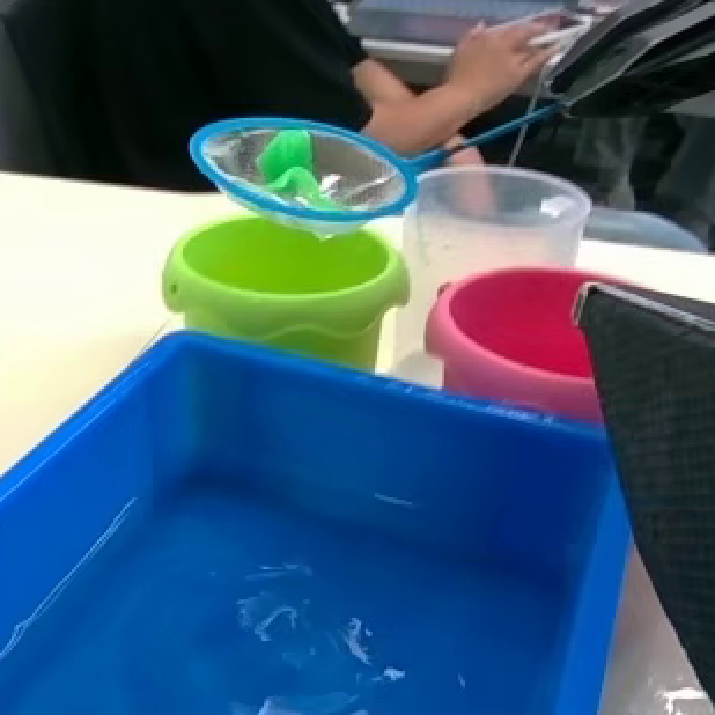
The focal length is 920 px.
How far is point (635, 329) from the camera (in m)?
0.088
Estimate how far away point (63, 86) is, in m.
1.063
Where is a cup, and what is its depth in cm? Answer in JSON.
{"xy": [276, 264], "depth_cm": 48.4}
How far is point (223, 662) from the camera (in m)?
0.327
